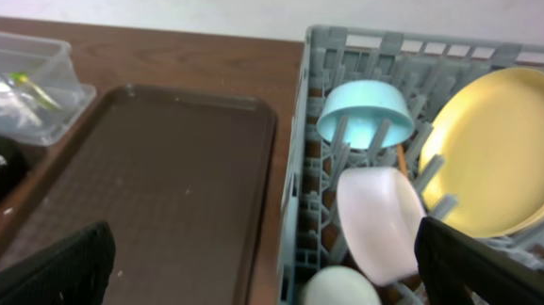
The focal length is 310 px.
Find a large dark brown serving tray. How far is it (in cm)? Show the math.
Pixel: (163, 173)
Endpoints: (54, 182), (260, 213)
Span in the image = √((260 − 54)² + (213 − 182)²) = 208 px
True span ≈ 28.5 cm
Depth = focal length × true span ÷ span in the image = 310 × 28.5 ÷ 208 = 42.5 cm
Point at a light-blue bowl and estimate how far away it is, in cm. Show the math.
Pixel: (369, 101)
Endpoints: (318, 120), (406, 109)
Span in the image = √((406 − 318)² + (120 − 109)²) = 89 px
True span ≈ 10.5 cm
Depth = focal length × true span ÷ span in the image = 310 × 10.5 ÷ 89 = 36.6 cm
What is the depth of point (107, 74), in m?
0.585
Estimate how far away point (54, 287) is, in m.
0.069
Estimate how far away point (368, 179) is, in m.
0.299
